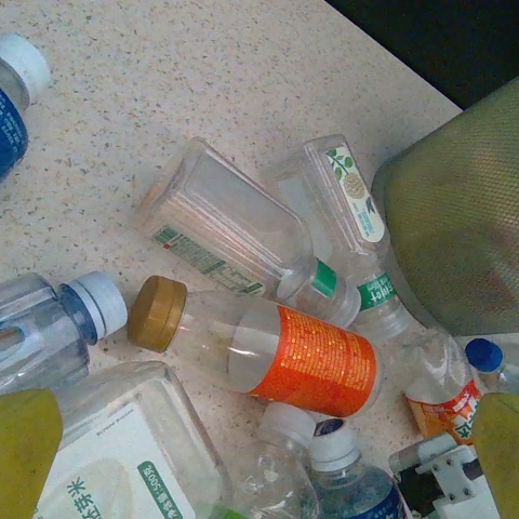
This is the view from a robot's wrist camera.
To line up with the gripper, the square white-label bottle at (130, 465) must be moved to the right in this image.
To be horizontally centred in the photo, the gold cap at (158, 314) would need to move right.
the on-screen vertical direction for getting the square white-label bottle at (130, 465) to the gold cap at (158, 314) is up
